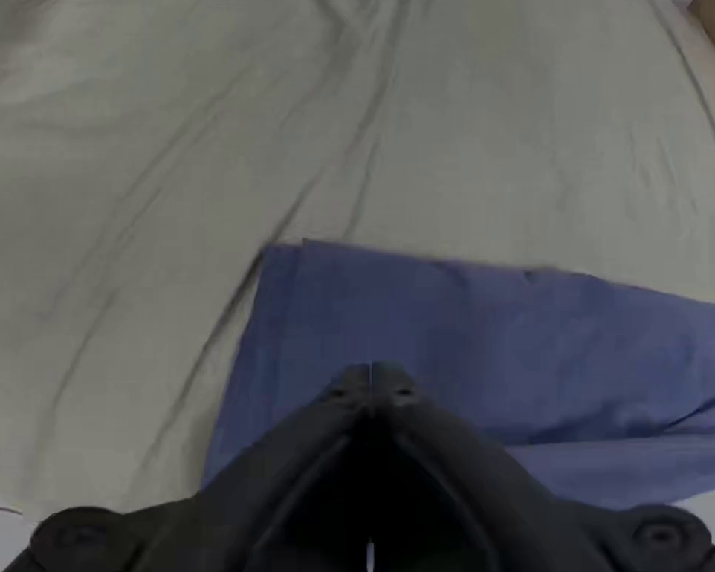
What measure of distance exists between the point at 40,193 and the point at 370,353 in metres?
0.209

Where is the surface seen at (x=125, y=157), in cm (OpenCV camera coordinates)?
(-14.1, -7.2, 22.3)

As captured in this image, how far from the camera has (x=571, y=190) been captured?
12.10 inches

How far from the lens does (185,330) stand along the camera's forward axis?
0.648ft

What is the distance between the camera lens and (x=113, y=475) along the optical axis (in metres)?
0.163

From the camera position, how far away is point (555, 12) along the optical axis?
0.449 meters

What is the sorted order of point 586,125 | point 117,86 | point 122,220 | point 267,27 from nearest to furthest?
point 122,220, point 117,86, point 267,27, point 586,125

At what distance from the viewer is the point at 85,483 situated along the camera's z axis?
15.8 centimetres

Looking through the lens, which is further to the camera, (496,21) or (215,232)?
(496,21)

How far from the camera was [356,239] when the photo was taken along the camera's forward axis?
0.243 metres

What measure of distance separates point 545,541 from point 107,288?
211 mm

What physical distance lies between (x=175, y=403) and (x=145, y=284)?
2.44 inches

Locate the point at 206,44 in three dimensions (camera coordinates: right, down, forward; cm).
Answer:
(-11.8, -17.9, 27.2)

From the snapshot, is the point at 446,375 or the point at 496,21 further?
the point at 496,21

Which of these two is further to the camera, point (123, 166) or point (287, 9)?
point (287, 9)

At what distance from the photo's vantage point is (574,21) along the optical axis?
0.454 m

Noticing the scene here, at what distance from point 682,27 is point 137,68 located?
3.632ft

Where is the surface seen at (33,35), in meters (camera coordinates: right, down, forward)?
(-0.271, -0.186, 0.236)

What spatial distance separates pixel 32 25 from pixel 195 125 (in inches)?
7.95

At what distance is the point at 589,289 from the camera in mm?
271

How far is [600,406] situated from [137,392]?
10.20 inches

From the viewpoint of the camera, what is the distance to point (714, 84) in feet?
1.821

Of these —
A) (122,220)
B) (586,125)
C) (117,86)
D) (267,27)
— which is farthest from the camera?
(586,125)
